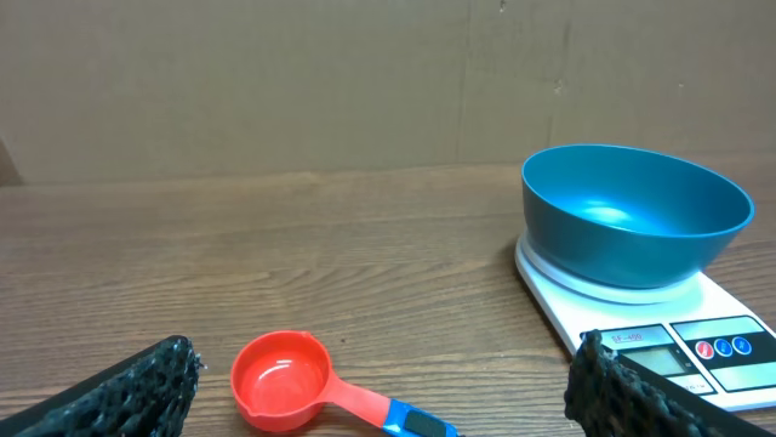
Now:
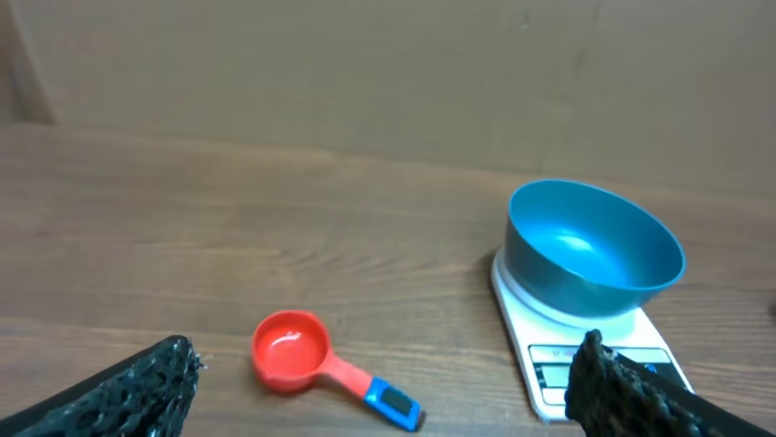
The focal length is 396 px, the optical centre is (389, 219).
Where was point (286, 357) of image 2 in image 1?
[278, 389]
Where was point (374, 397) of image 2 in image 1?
[395, 426]
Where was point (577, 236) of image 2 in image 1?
[609, 205]
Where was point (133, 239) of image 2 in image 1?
[99, 283]
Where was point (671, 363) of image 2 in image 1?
[765, 331]
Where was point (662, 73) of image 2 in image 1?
[658, 31]
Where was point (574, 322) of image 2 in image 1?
[629, 298]
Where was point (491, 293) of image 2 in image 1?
[521, 284]
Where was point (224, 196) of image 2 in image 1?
[204, 226]
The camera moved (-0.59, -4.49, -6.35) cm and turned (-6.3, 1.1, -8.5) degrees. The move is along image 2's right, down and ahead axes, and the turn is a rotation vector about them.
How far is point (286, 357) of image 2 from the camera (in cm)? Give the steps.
In image 1: (278, 389)
Lens distortion: small
With the camera's turn undone = (278, 389) rotated by (6.3, -1.1, 8.5) degrees = (254, 323)
Disparity in y = 323 - 357 = -34 px
Pixels from centre = 323 - 219 = 104 px
Depth = (focal length * move down - pixels from centre * move ahead) / disparity = (396 * (-4.49) - 104 * (-6.35)) / (-34) = (-1778.04 - (-660.4)) / (-34) = -1117.64 / (-34) = 32.9 cm
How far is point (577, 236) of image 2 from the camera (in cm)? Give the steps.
In image 1: (609, 205)
Lens distortion: small
With the camera's turn undone = (609, 205) rotated by (6.3, -1.1, 8.5) degrees = (603, 194)
Disparity in y = 194 - 236 = -42 px
Pixels from centre = 194 - 219 = -25 px
Depth = (focal length * move down - pixels from centre * move ahead) / disparity = (396 * (-4.49) - (-25) * (-6.35)) / (-42) = (-1778.04 - 158.75) / (-42) = -1936.79 / (-42) = 46.1 cm
